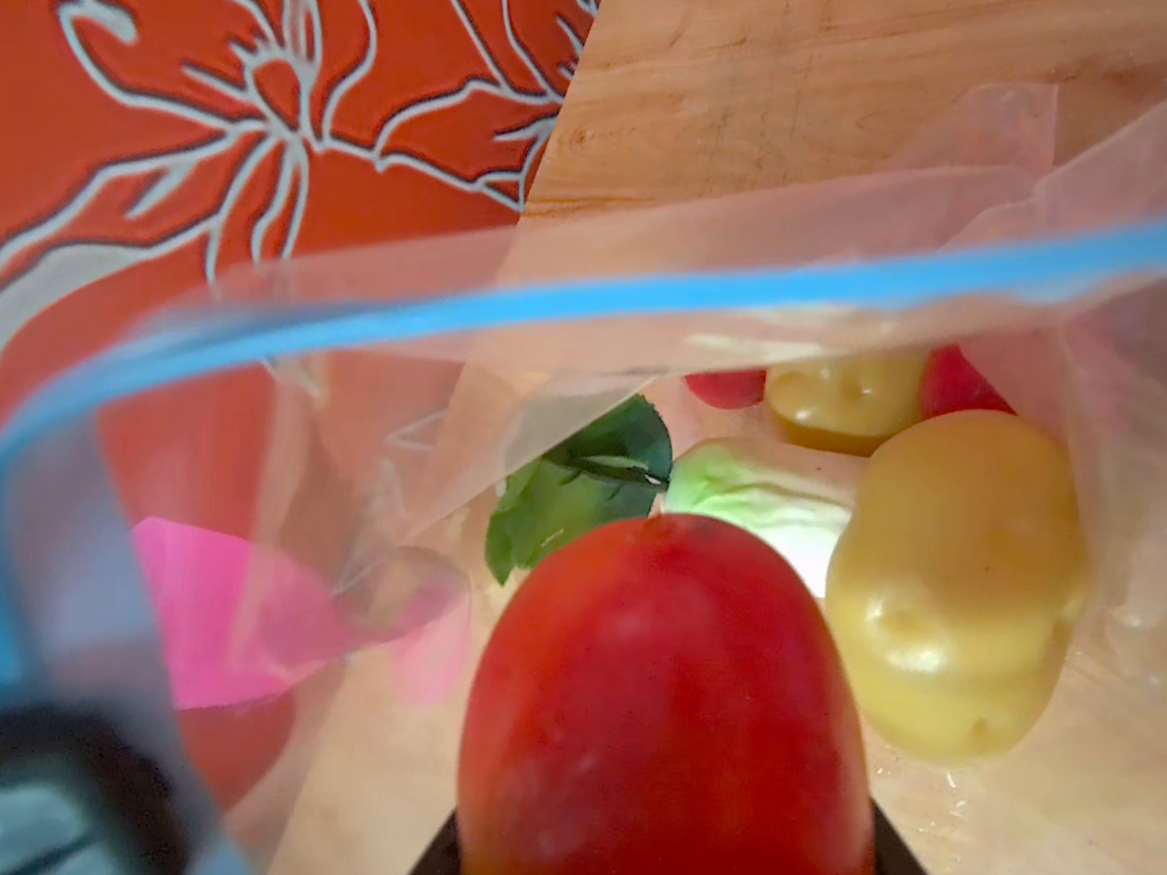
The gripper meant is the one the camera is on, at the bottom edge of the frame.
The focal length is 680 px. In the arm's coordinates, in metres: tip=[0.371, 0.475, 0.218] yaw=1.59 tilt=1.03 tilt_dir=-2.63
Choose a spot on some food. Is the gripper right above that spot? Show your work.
Food: at (664, 808)
Spot straight below the gripper: (1011, 769)
Gap right in the image ≈ 0.019 m, ignoring height (the point only appears left of the landing spot because of the viewpoint)
Gap up in the image ≈ 0.005 m, ignoring height (the point only appears below the landing spot because of the viewpoint)
Image right, in the arm's axes = (cos(yaw), sin(yaw)) = (cos(1.59), sin(1.59)) = (-0.019, 1.000)
Image up, in the arm's axes = (-sin(yaw), cos(yaw)) = (-1.000, -0.019)
Move = gap right × image right + gap up × image up = 0.019 × (-0.019, 1.000) + 0.005 × (-1.000, -0.019) = (-0.005, 0.019) m
Goal = tip + move = (0.371, 0.475) + (-0.005, 0.019) = (0.366, 0.494) m
Distance to move = √((-0.005)² + 0.019²) = 0.01965 m
Lined up (within 0.02 m)? 0.01965 < 0.02, so yes
